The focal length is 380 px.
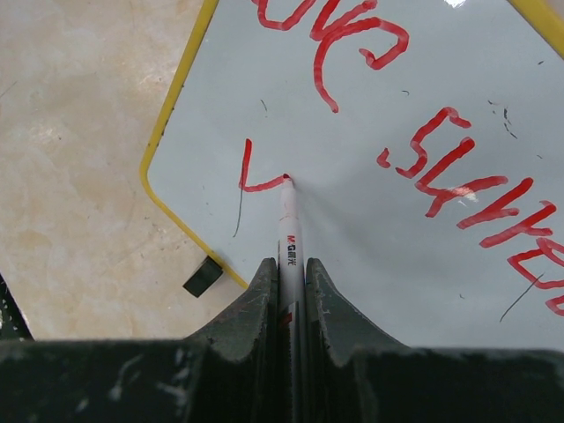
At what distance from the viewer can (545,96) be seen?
11.5 centimetres

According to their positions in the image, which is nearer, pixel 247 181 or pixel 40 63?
pixel 247 181

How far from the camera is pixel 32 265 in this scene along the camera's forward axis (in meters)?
0.281

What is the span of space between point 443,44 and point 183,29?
217 mm

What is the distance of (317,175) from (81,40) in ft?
0.720

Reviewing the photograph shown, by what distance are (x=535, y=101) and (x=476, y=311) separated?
98mm

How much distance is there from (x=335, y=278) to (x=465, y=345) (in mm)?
73

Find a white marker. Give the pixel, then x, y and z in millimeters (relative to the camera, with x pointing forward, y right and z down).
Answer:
(288, 234), at (150, 3, 9)

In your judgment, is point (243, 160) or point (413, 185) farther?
point (243, 160)

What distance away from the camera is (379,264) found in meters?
0.186

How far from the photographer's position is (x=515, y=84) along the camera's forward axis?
118 mm

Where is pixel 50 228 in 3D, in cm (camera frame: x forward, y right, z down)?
(28.1, -16.5, 1.2)

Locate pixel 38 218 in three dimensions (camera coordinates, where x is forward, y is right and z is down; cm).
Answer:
(28.1, -17.3, 0.5)

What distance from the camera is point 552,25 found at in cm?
10.5

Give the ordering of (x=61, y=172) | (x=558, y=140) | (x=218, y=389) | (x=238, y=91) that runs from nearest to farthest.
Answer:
(x=218, y=389) < (x=558, y=140) < (x=238, y=91) < (x=61, y=172)

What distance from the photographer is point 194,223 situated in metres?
0.246

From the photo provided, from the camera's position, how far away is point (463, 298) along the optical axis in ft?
0.557

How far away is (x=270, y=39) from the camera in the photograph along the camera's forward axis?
15.4 centimetres
